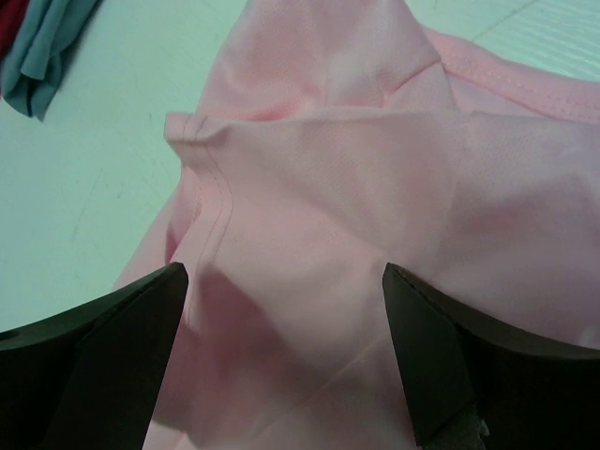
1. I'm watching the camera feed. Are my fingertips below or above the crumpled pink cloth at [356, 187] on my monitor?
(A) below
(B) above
(A)
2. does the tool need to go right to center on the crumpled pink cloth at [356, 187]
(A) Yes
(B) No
(A)
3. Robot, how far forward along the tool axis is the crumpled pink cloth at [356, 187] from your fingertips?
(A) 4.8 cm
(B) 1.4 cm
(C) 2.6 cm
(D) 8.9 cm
(C)
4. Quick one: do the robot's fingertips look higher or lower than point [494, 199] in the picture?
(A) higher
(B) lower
(B)
